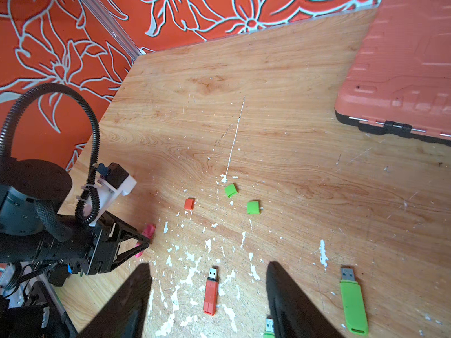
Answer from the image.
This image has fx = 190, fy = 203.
Can you tell me the distance from the gripper's fingers to the pink cover near x=415, y=81 in centimeters?

29.4 cm

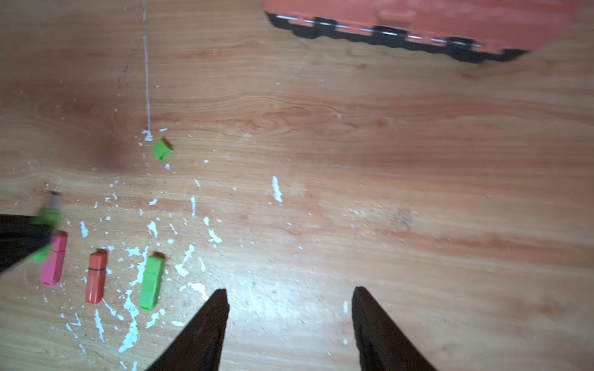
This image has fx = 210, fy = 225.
Can you tell me the distance from the gripper's fingers to the small green cover near x=155, y=262 in centimeters?

22.5 cm

